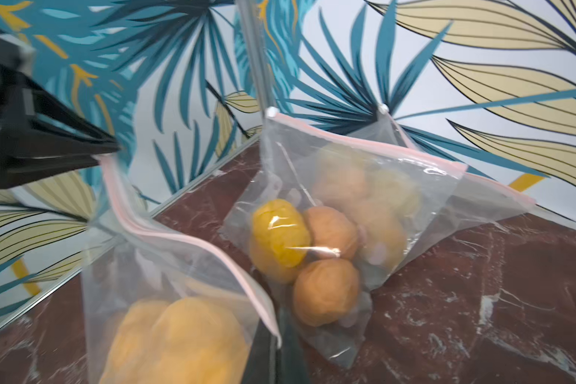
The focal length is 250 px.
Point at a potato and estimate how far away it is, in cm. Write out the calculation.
Position in the image: (335, 232)
Opposite edges: (326, 206), (339, 257)
Apparent span = sqrt((339 - 326)^2 + (257 - 206)^2) = 53 px
Physical span: about 5.9 cm
Depth = focal length * physical span / apparent span = 250 * 5.9 / 53 = 27.8 cm
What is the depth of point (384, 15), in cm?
37.7
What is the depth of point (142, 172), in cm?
51.4
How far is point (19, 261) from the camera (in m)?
0.421
